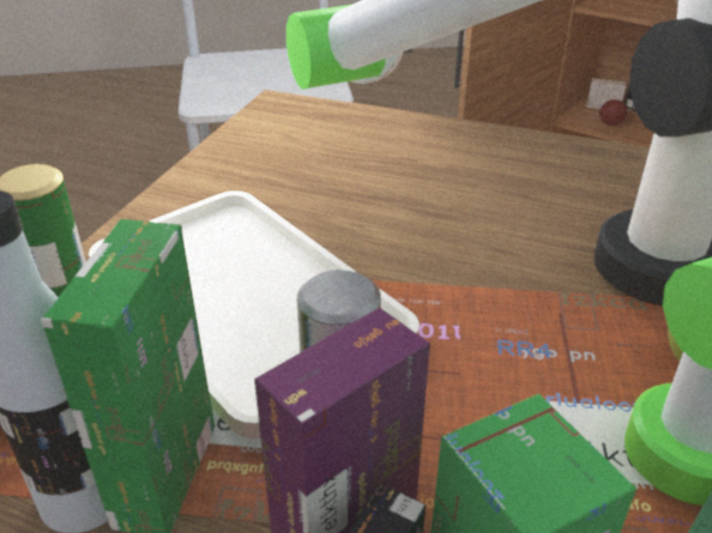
With the box at x=136, y=373 set to zero depth, the point at x=667, y=271 sits at 25.0 cm.
With the point at x=535, y=0 set to zero depth, the point at x=354, y=229 sits at 29.1 cm.
With the point at x=38, y=480 set to zero depth, the point at x=601, y=271 sits at 24.9 cm.
With the point at x=86, y=271 set to zero depth, the point at x=193, y=272 sits at 29.4 cm.
The actual distance between the box at x=136, y=373 and the point at x=38, y=480 is close to 11.4 cm.
